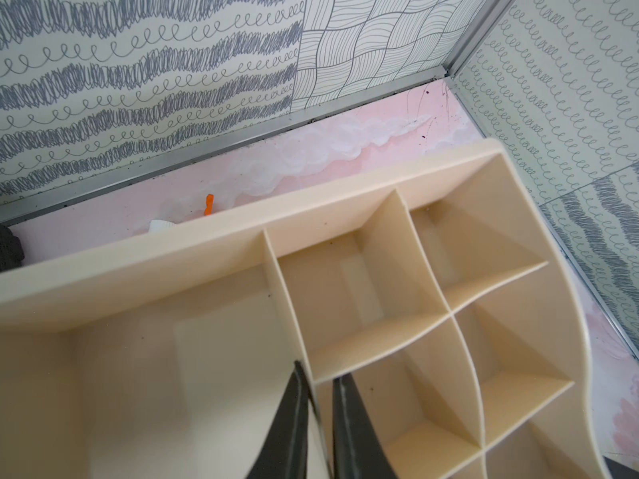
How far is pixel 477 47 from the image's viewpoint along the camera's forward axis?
1.773 ft

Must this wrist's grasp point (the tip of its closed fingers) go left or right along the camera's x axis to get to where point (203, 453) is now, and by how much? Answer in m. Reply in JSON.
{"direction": "left", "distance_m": 0.055}

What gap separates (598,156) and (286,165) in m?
0.53

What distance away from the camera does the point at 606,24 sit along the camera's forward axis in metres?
0.38

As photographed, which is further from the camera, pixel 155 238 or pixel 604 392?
pixel 604 392

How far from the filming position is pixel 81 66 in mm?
250

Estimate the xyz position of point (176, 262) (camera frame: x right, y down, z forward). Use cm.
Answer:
(-5.2, 0.8, 9.9)

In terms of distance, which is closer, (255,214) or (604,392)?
(255,214)

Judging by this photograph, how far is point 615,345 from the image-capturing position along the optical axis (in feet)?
1.48

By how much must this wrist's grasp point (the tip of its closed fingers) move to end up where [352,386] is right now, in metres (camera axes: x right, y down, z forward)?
(0.010, -0.005, -0.012)

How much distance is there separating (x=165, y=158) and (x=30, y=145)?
13.7 cm

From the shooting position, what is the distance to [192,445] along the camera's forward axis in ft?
0.42

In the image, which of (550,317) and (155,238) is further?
(550,317)

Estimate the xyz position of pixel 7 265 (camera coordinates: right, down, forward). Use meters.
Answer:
(-0.321, 0.025, 0.279)

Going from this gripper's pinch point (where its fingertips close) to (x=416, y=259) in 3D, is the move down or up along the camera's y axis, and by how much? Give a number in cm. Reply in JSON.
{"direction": "up", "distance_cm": 4.0}

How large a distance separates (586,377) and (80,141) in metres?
0.47

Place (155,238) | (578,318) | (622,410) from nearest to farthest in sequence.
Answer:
(155,238), (578,318), (622,410)

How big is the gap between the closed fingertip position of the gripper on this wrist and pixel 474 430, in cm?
6.9

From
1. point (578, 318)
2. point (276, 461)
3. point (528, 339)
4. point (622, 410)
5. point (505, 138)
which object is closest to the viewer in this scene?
point (276, 461)

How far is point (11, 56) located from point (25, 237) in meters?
0.20

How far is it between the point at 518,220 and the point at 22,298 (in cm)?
18.9

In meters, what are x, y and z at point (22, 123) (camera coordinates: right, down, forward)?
(-0.298, -0.109, 0.267)

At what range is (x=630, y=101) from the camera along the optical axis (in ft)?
1.29

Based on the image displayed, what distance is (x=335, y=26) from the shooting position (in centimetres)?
35.3

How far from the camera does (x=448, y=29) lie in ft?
1.60

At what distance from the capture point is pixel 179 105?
13.39 inches

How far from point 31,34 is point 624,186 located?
0.77 m
